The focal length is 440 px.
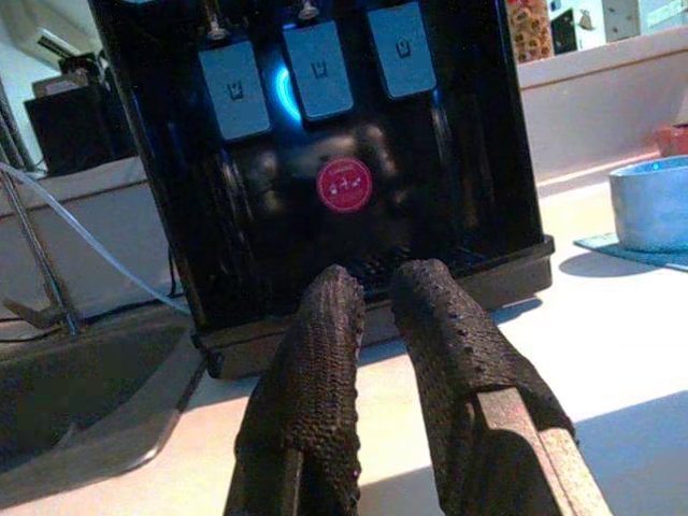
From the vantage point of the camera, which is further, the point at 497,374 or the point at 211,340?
the point at 211,340

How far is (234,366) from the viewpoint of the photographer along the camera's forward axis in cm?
30.0

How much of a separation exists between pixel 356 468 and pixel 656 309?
0.879 feet

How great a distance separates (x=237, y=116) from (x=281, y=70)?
0.177 feet

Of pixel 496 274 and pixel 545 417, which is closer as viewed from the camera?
pixel 545 417

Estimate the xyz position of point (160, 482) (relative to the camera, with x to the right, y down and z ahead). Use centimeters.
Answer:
(-9.2, 11.1, 21.5)

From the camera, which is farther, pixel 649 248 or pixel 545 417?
pixel 649 248

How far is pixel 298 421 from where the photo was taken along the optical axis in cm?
6.1

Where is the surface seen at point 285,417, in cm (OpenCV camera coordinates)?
(-0.9, 2.2, 6.1)

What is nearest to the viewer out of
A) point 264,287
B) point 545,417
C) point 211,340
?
point 545,417

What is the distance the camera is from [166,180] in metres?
0.311

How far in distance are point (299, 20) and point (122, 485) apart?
348 millimetres

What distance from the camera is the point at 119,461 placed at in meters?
0.238

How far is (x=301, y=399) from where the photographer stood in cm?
6.3

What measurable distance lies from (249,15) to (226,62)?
1.63 inches

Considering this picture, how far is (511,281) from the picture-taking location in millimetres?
308

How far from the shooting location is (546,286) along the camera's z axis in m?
0.309

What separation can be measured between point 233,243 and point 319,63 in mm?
174

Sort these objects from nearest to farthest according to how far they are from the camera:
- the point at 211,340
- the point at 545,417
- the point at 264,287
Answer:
1. the point at 545,417
2. the point at 211,340
3. the point at 264,287

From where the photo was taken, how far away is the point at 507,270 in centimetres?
30.7

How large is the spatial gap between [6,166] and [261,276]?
0.322m

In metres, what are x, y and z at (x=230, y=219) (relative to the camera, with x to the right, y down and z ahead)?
(-0.106, -0.033, 0.395)

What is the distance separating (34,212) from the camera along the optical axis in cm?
56.2
